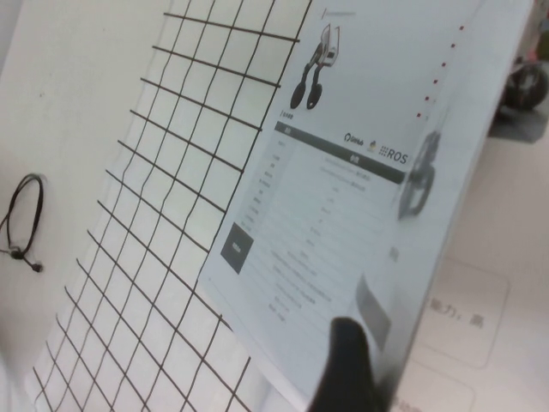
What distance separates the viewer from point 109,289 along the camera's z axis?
598 millimetres

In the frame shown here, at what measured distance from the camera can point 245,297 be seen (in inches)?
16.14

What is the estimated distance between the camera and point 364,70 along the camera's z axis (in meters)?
0.351

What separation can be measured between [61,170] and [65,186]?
3.5 cm

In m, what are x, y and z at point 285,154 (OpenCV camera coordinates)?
(0.010, -0.050, 0.412)

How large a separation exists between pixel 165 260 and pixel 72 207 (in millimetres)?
252

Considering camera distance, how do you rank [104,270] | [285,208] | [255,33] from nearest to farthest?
1. [285,208]
2. [255,33]
3. [104,270]

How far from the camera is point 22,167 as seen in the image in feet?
2.884

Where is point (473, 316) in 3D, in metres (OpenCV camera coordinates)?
(0.101, 0.050, 0.264)

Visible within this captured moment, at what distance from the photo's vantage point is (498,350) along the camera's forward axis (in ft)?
0.824

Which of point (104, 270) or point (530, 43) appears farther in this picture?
point (104, 270)

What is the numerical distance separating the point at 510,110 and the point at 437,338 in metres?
0.130

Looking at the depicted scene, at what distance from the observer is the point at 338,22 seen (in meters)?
0.395

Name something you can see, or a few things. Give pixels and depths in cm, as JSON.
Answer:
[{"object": "sheet", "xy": [343, 190], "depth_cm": 34.2}]

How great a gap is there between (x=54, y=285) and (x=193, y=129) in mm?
326

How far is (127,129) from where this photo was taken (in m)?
0.642

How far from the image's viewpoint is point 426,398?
0.279 metres

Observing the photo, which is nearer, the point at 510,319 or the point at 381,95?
the point at 510,319
